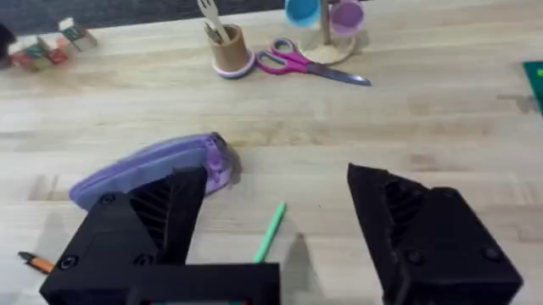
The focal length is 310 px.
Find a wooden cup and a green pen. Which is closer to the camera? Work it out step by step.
Wooden cup: pixel (226, 47), depth ≈ 50.3 cm
Green pen: pixel (271, 230), depth ≈ 41.1 cm
Compare the depths: 41.1 < 50.3
Closer to the camera: green pen
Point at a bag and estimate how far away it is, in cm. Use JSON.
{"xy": [153, 169], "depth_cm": 39.4}
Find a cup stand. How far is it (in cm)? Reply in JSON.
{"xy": [327, 24], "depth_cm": 50.7}
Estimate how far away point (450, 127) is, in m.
0.44
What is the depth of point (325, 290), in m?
0.37
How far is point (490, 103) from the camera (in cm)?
44.8
